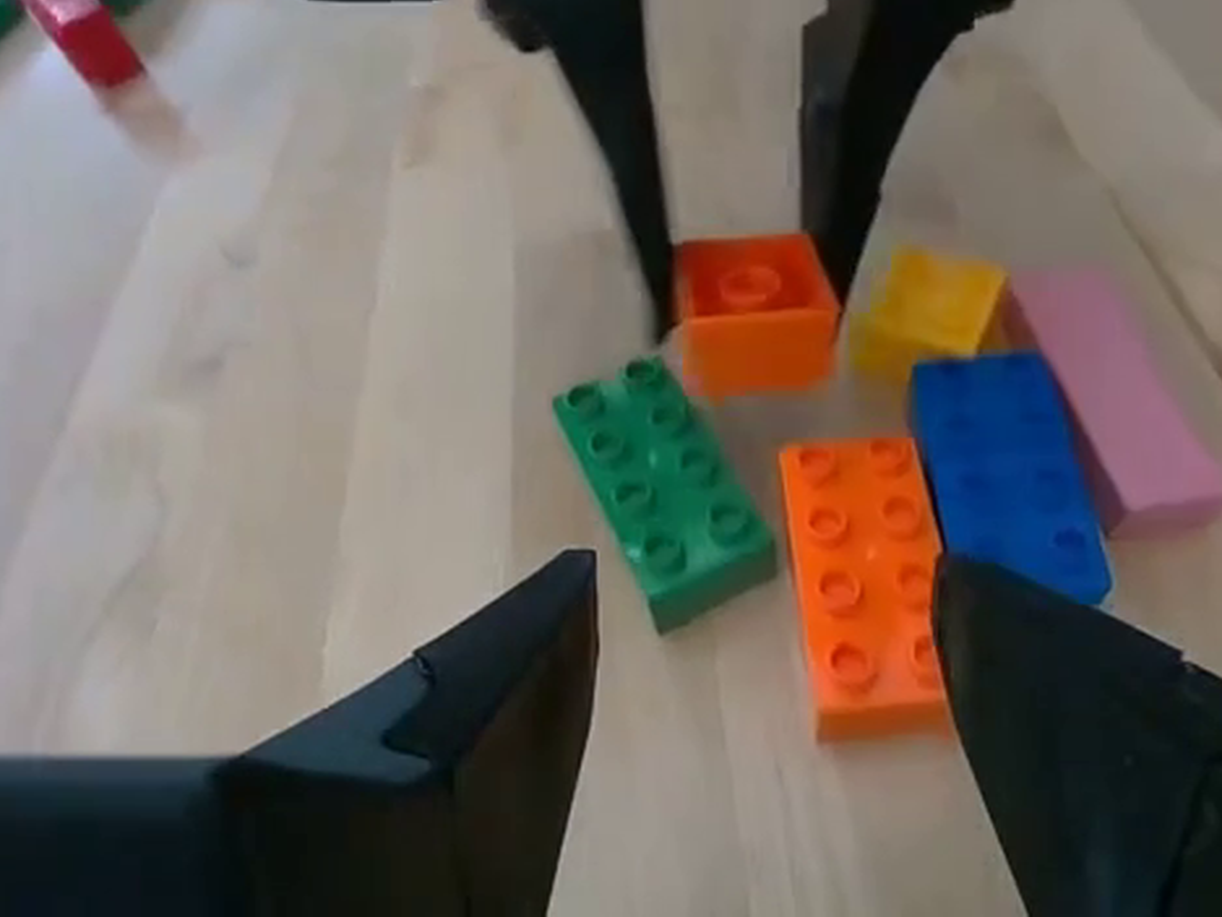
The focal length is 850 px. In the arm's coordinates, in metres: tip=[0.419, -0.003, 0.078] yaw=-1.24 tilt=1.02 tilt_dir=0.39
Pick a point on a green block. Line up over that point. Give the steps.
Green block: pixel (663, 491)
Where the gripper would land: (785, 795)
Gap right in the picture ≈ -0.023 m
Gap up in the picture ≈ 0.063 m
Picture right, in the arm's axes = (cos(yaw), sin(yaw)) = (cos(-1.24), sin(-1.24)) = (0.325, -0.946)
Picture up, in the arm's axes = (-sin(yaw), cos(yaw)) = (0.946, 0.325)
Move = gap right * picture right + gap up * picture up = -0.023 * (0.325, -0.946) + 0.063 * (0.946, 0.325) = (0.052, 0.042) m
Target = tip + move = (0.419, -0.003) + (0.052, 0.042) = (0.471, 0.039) m
Length of the move = sqrt(0.052^2 + 0.042^2) = 0.067 m
Lined up before the move (within 0.02 m)? 0.067 >= 0.02, so no
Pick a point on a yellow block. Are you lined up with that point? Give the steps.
Yellow block: pixel (926, 311)
Where the gripper would land: (785, 795)
Gap right in the picture ≈ 0.046 m
Gap up in the picture ≈ 0.112 m
Picture right, in the arm's axes = (cos(yaw), sin(yaw)) = (cos(-1.24), sin(-1.24)) = (0.325, -0.946)
Picture up, in the arm's axes = (-sin(yaw), cos(yaw)) = (0.946, 0.325)
Move = gap right * picture right + gap up * picture up = 0.046 * (0.325, -0.946) + 0.112 * (0.946, 0.325) = (0.121, -0.007) m
Target = tip + move = (0.419, -0.003) + (0.121, -0.007) = (0.540, -0.010) m
Length of the move = sqrt(0.121^2 + (-0.007)^2) = 0.121 m
Lined up (within 0.02 m)? 0.121 >= 0.02, so no
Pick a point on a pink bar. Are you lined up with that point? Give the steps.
Pink bar: pixel (1119, 397)
Where the gripper would land: (785, 795)
Gap right in the picture ≈ 0.087 m
Gap up in the picture ≈ 0.084 m
Picture right, in the arm's axes = (cos(yaw), sin(yaw)) = (cos(-1.24), sin(-1.24)) = (0.325, -0.946)
Picture up, in the arm's axes = (-sin(yaw), cos(yaw)) = (0.946, 0.325)
Move = gap right * picture right + gap up * picture up = 0.087 * (0.325, -0.946) + 0.084 * (0.946, 0.325) = (0.108, -0.055) m
Target = tip + move = (0.419, -0.003) + (0.108, -0.055) = (0.527, -0.058) m
Length of the move = sqrt(0.108^2 + (-0.055)^2) = 0.121 m
Lined up (within 0.02 m)? 0.121 >= 0.02, so no
